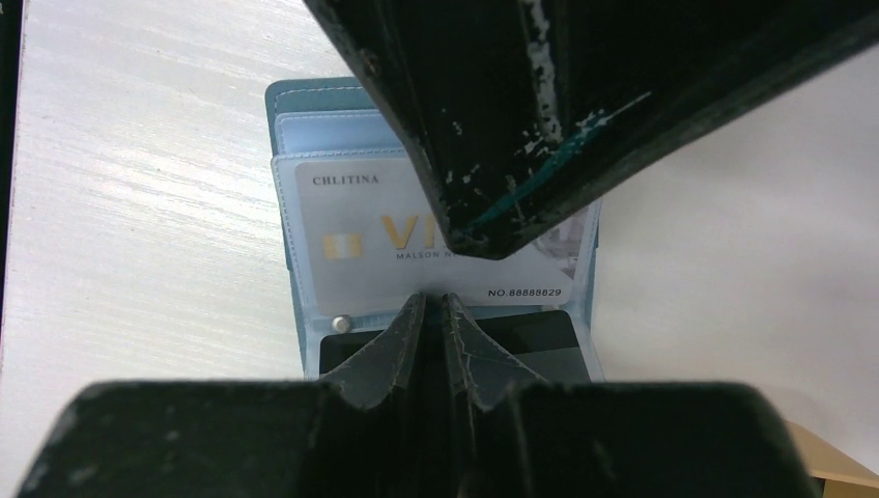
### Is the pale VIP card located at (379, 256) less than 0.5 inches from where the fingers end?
no

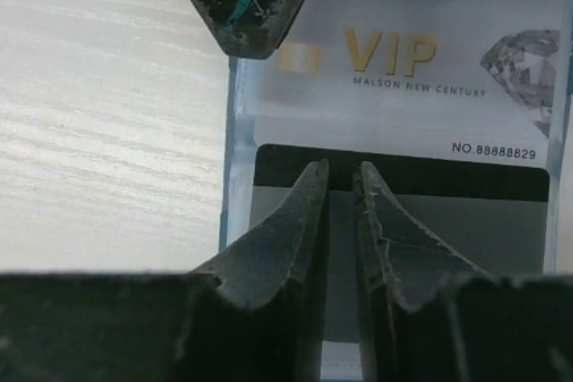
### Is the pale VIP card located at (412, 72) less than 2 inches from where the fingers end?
yes

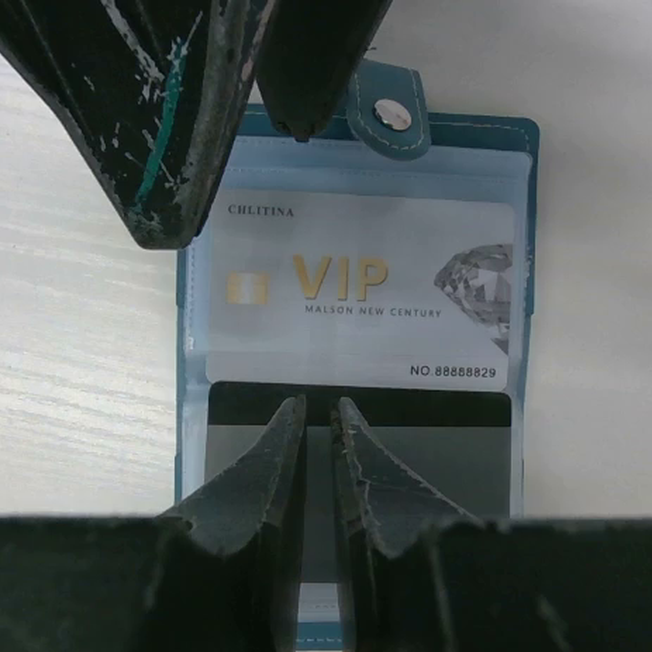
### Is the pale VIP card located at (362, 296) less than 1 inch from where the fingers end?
no

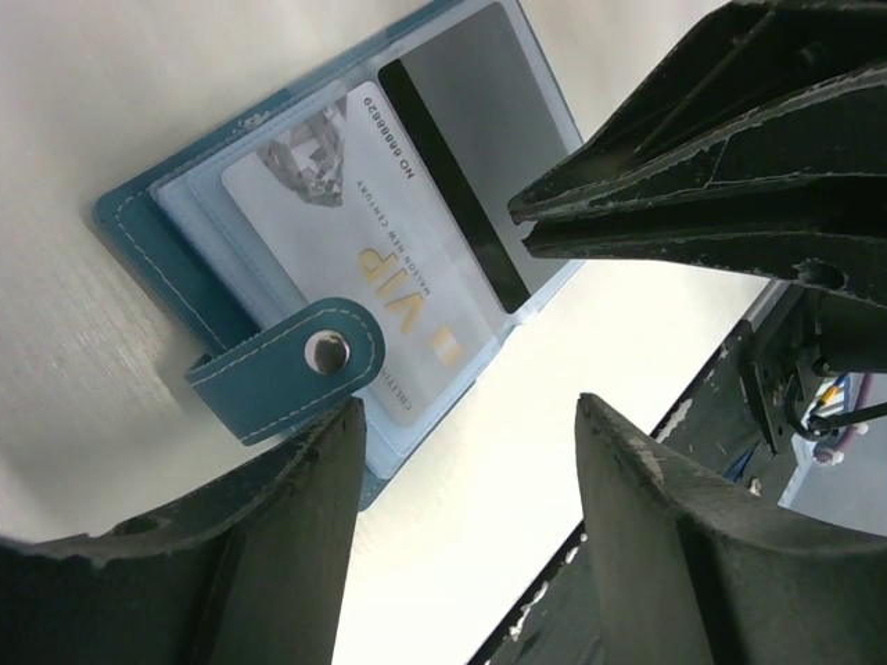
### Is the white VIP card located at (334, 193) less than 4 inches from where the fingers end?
yes

